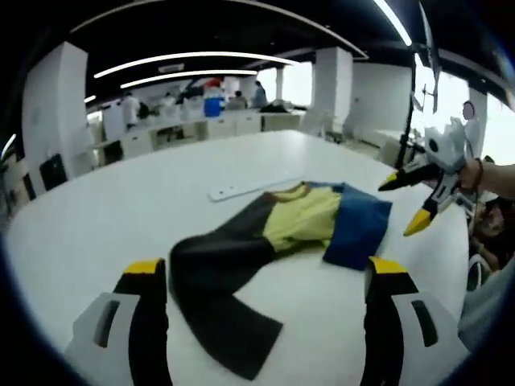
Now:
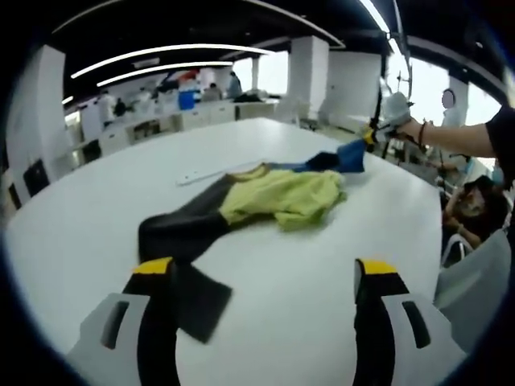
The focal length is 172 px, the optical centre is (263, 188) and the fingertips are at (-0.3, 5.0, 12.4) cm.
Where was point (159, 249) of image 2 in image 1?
[197, 277]
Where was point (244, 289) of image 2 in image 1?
[294, 325]
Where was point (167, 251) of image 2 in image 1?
[206, 280]
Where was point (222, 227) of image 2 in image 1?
[268, 254]
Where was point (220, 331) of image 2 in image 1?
[268, 367]
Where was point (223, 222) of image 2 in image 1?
[270, 249]
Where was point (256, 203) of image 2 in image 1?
[306, 230]
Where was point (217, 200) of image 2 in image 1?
[260, 223]
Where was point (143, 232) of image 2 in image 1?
[177, 256]
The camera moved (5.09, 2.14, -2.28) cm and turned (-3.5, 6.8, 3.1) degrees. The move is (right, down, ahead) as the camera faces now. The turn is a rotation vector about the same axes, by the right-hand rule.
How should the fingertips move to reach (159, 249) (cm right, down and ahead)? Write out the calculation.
Same point in image 1: (197, 277)
Lens distortion: too large to triangulate
Estimated depth ≈ 20.7 cm
Right of the camera ≈ -15.4 cm
Down from the camera ≈ 9.0 cm
Offset = (right, down, depth) − fingertips = (-15.4, 9.0, 20.7) − (-0.3, 5.0, 12.4) = (-15.1, 4.0, 8.3) cm
If I closed now, would that point be between the fingertips? no
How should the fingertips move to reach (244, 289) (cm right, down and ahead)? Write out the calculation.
Same point in image 1: (294, 325)
Lens distortion: too large to triangulate
Estimated depth ≈ 19.4 cm
Right of the camera ≈ -2.6 cm
Down from the camera ≈ 13.0 cm
Offset = (right, down, depth) − fingertips = (-2.6, 13.0, 19.4) − (-0.3, 5.0, 12.4) = (-2.3, 8.0, 7.0) cm
If I closed now, would that point be between the fingertips? no
